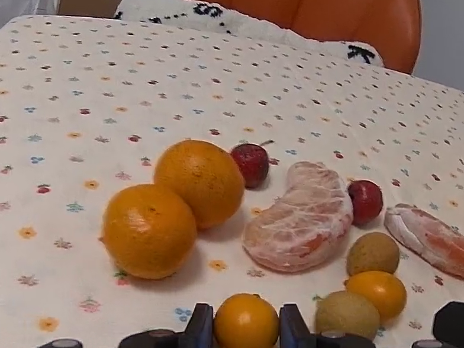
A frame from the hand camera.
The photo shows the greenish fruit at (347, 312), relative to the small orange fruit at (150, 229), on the right.
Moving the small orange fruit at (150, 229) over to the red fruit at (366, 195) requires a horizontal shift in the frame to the right.
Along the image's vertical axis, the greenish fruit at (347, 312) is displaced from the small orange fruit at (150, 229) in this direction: down.
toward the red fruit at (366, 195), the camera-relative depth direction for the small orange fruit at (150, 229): farther
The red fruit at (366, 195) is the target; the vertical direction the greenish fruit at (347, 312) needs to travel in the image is up.
